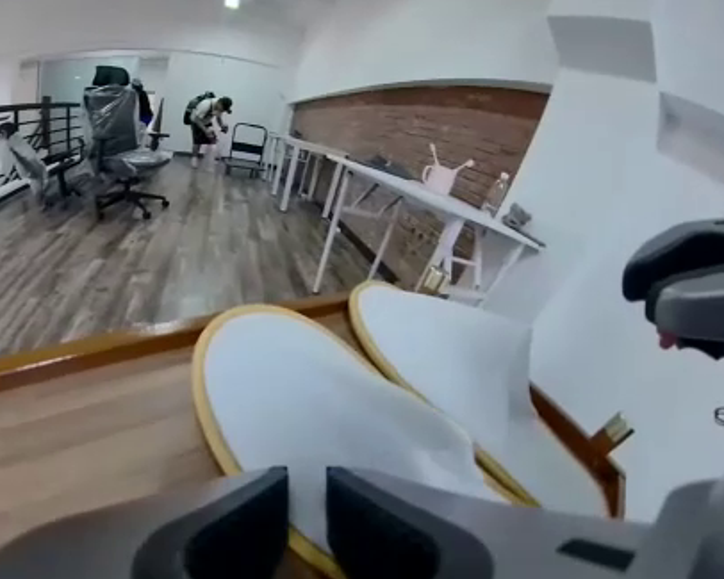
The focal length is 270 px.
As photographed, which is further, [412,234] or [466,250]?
[412,234]

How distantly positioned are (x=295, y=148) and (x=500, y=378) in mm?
2952

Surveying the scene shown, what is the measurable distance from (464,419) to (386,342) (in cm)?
7.7

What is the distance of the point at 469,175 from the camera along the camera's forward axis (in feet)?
4.968

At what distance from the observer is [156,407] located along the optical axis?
3.93 inches

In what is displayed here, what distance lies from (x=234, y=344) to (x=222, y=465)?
0.236 ft

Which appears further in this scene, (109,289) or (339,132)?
(339,132)

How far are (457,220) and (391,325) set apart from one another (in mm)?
607

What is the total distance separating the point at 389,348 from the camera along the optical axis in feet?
0.641

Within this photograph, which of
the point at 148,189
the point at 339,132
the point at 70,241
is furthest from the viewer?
the point at 339,132

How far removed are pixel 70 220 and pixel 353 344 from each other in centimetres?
255.7

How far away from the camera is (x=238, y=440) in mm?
102

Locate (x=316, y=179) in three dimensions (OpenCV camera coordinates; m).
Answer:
(-0.573, -1.514, 3.559)

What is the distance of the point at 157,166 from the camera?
5.551ft

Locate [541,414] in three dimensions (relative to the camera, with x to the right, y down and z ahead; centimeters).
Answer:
(15.8, 9.9, 20.0)

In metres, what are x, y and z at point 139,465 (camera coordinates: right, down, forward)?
(-0.094, 0.074, 0.074)

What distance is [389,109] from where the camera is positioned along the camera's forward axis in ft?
7.271

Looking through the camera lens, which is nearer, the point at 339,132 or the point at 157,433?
the point at 157,433

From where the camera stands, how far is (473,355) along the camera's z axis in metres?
0.192

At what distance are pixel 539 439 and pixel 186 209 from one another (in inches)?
107.43

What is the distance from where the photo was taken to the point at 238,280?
1.410 meters

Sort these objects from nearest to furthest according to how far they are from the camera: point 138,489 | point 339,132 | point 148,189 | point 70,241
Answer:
point 138,489 → point 70,241 → point 148,189 → point 339,132

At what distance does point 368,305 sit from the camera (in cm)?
22.3
